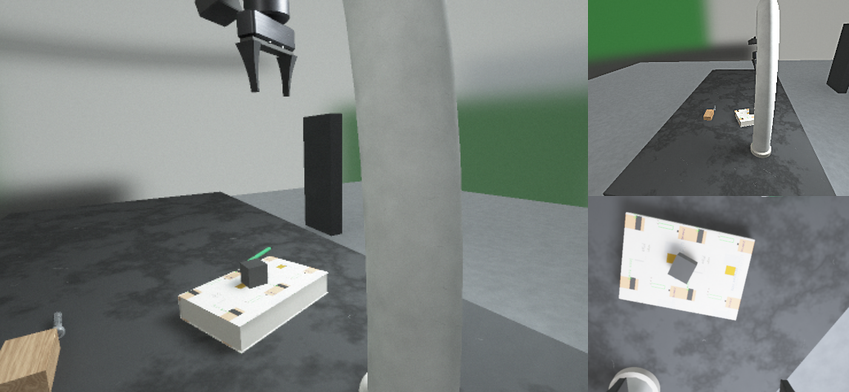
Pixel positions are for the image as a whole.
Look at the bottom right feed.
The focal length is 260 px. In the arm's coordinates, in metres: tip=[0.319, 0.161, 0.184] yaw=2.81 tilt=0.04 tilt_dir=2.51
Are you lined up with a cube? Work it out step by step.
Cube: pixel (682, 268)
Spot straight below the gripper: (710, 279)
Offset right in the image ≈ -0.037 m
Offset up in the image ≈ 0.022 m
Image right, in the arm's axes = (cos(yaw), sin(yaw)) = (cos(2.81), sin(2.81)) = (-0.946, 0.326)
Image up, in the arm's axes = (-sin(yaw), cos(yaw)) = (-0.326, -0.946)
Move = offset right * image right + offset up * image up = -0.037 * (-0.946, 0.326) + 0.022 * (-0.326, -0.946) = (0.028, -0.033) m
Goal = tip + move = (0.319, 0.161) + (0.028, -0.033) = (0.347, 0.128) m
Length of the move = sqrt(0.028^2 + (-0.033)^2) = 0.043 m
Lined up (within 0.02 m)? 0.043 >= 0.02, so no
